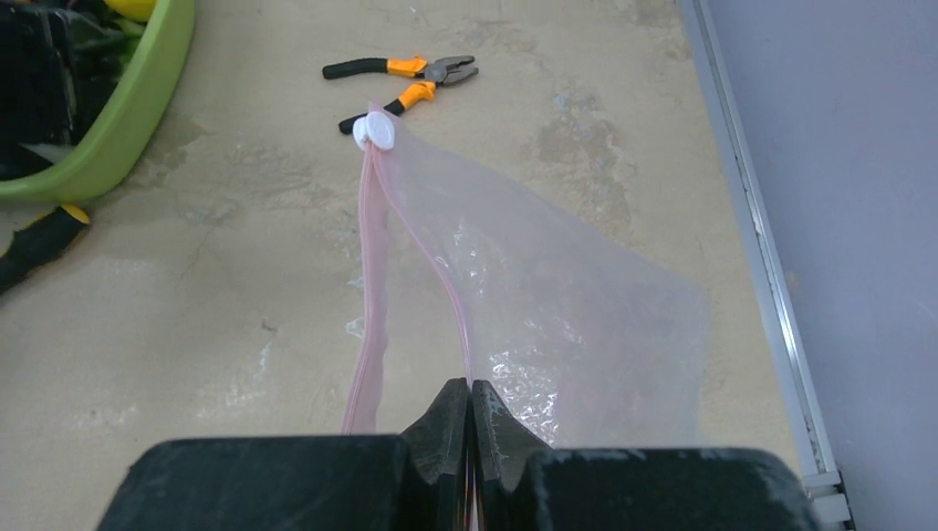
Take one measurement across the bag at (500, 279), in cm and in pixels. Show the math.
Real size ≈ 30.1 cm
Edges: (363, 270), (701, 293)
Size in the image = sqrt((701 - 363)^2 + (293 - 270)^2) = 339 px
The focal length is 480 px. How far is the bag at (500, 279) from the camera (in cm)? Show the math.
Distance from the camera = focal length * real size / size in the image = 480 * 30.1 / 339 = 42.6 cm
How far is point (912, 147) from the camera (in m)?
0.362
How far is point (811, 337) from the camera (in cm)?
46.2
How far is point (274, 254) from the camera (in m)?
0.400
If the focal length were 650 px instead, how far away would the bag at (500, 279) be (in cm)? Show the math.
Distance from the camera = focal length * real size / size in the image = 650 * 30.1 / 339 = 57.7 cm
